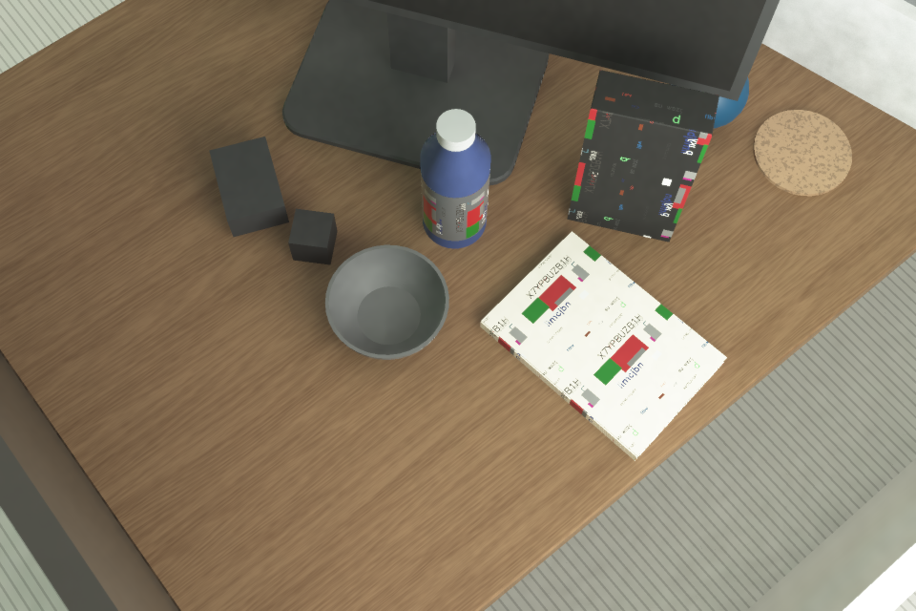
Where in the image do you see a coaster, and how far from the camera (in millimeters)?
(802, 153), 1034 millimeters

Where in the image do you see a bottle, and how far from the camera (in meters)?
(455, 181), 0.894 meters

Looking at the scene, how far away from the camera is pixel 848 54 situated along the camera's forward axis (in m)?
1.029

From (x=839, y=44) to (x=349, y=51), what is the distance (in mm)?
448

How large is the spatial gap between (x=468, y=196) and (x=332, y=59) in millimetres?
241

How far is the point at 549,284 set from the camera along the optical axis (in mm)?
971

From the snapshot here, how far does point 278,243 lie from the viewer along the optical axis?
3.269 feet

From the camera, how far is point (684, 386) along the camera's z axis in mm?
935

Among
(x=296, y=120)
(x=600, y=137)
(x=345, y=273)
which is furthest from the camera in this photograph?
(x=296, y=120)

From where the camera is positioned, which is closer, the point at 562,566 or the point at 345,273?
the point at 345,273

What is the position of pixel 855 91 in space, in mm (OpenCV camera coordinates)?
(371, -200, 1060)

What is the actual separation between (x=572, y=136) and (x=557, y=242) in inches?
4.33

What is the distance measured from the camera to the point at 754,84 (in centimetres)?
106.8

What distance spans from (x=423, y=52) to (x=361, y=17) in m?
0.097

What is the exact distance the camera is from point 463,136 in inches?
33.98

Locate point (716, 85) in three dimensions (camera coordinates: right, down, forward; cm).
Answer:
(21.0, -17.9, 92.5)

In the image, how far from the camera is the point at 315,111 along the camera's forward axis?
1.040 meters

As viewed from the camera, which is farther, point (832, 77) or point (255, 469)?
point (832, 77)

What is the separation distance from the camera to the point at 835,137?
104.1 centimetres
